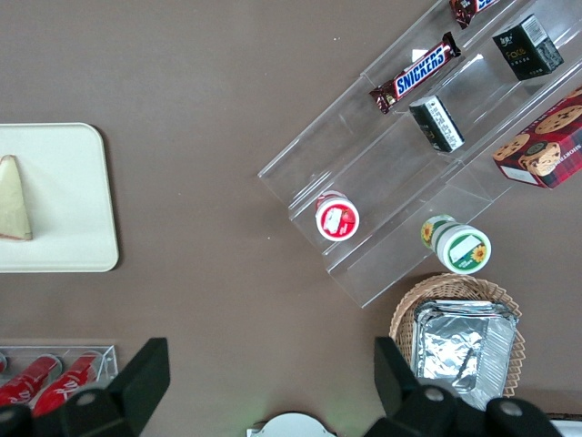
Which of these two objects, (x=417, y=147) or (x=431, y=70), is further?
(x=417, y=147)

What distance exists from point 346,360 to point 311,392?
9.8cm

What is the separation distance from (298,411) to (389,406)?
0.670 meters

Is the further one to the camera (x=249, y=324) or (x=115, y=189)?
(x=249, y=324)

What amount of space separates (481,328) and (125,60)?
692 mm

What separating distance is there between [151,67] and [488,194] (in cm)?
54.3

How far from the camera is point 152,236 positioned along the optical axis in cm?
62.2

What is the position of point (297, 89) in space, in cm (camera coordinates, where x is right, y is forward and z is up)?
(0.2, 55.8, 19.5)

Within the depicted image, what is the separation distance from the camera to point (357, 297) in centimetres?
58.6

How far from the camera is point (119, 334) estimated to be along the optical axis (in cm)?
67.5

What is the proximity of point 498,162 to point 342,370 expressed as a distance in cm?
45.2

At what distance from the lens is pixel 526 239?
2.023 ft

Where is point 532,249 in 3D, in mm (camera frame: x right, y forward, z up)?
(403, 622, -58)

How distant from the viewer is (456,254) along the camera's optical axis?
38.8 centimetres

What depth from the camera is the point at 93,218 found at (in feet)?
2.019

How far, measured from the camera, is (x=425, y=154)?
1.915 ft

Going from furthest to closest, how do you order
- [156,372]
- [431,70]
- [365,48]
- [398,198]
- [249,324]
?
[249,324] → [398,198] → [365,48] → [431,70] → [156,372]

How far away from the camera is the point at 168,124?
1.886 feet

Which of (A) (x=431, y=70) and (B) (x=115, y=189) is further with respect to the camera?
(B) (x=115, y=189)

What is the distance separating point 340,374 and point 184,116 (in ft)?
1.770

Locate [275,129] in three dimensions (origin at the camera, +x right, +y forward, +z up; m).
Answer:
(-0.033, 0.574, 0.137)

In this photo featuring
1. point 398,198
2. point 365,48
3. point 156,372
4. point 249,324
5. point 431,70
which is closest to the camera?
point 156,372

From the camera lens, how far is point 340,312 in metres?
0.653
